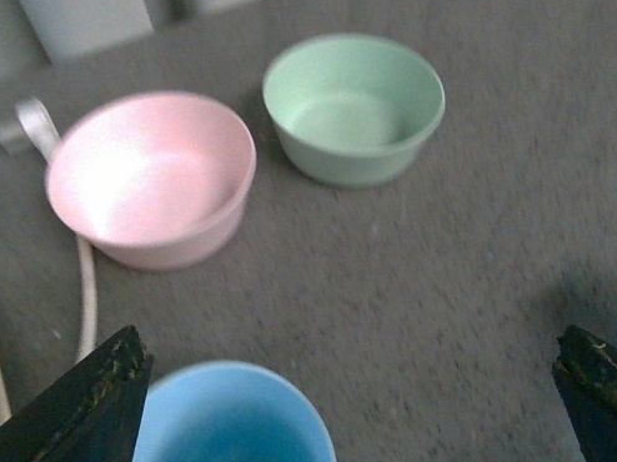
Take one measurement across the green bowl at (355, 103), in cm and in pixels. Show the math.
Physical span ≈ 11.6 cm
Opposite edges: (269, 110), (444, 110)
Span in pixels = 444 - 269 = 175 px
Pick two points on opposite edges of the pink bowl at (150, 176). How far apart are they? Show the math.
Physical span ≈ 11.9 cm
Opposite edges: (56, 150), (246, 203)
Span in pixels = √((246 - 56)² + (203 - 150)²) = 197 px
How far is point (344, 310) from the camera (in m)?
0.29
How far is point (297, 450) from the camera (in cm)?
19.0
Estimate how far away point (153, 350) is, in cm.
27.1
